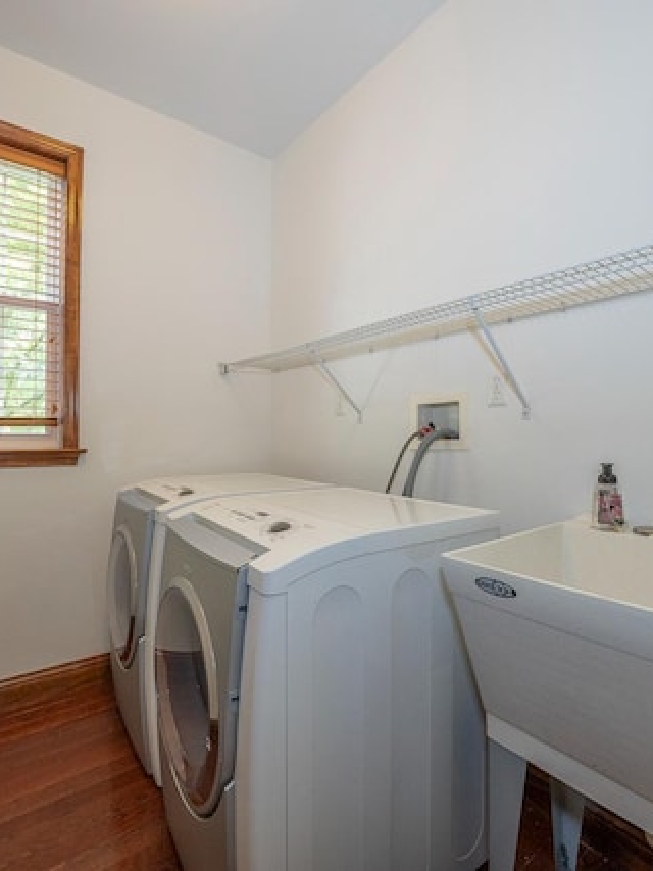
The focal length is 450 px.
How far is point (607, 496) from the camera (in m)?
1.12
